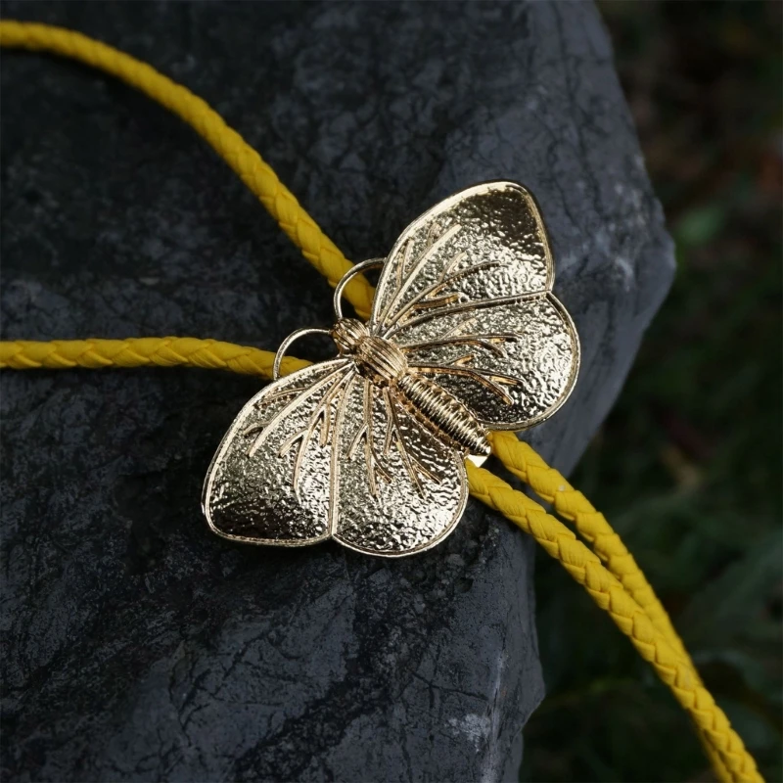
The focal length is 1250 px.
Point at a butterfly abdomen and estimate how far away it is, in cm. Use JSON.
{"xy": [443, 413], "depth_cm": 16.0}
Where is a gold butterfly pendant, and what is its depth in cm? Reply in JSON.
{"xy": [405, 388], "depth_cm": 16.2}
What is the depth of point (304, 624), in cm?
15.2
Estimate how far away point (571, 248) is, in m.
0.174
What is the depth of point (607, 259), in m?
0.176
